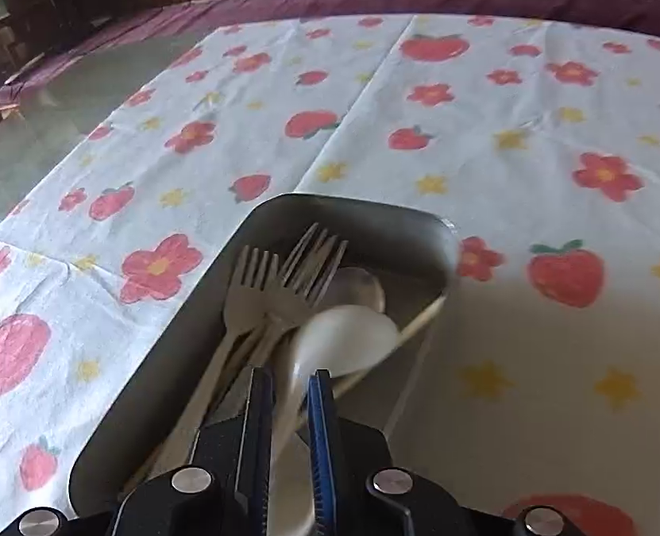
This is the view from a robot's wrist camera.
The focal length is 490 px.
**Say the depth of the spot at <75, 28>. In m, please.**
The depth is 1.500 metres.

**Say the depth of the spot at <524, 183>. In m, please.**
The depth is 0.331 metres.

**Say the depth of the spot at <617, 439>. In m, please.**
The depth is 0.199 metres.

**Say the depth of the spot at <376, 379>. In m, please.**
The depth is 0.252 metres.

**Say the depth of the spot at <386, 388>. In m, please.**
The depth is 0.248 metres.

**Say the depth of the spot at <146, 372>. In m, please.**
The depth is 0.220 metres.

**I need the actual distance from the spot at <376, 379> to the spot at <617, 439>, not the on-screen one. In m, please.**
About 0.131 metres apart.

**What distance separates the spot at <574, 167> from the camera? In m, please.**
The depth is 0.334 metres.

